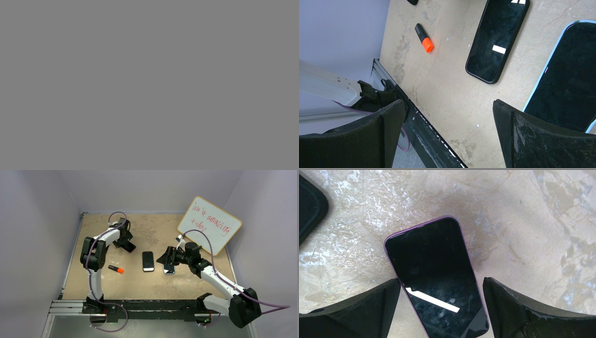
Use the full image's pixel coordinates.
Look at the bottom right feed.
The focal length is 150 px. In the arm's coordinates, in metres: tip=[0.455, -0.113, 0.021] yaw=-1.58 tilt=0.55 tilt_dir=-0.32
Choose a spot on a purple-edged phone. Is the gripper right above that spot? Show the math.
Purple-edged phone: pixel (435, 275)
Where the gripper would land: (441, 280)
Offset right in the image ≈ -0.006 m
Offset up in the image ≈ 0.008 m
Image right, in the arm's axes = (cos(yaw), sin(yaw)) = (cos(-1.58), sin(-1.58)) = (-0.009, -1.000)
Image up, in the arm's axes = (-sin(yaw), cos(yaw)) = (1.000, -0.009)
Move = offset right × image right + offset up × image up = -0.006 × (-0.009, -1.000) + 0.008 × (1.000, -0.009) = (0.008, 0.006) m
New position = tip + move = (0.455, -0.113) + (0.008, 0.006) = (0.463, -0.107) m
Length of the move = √(0.008² + 0.006²) = 0.010 m
Lined up (within 0.02 m)? 0.010 < 0.02, so yes
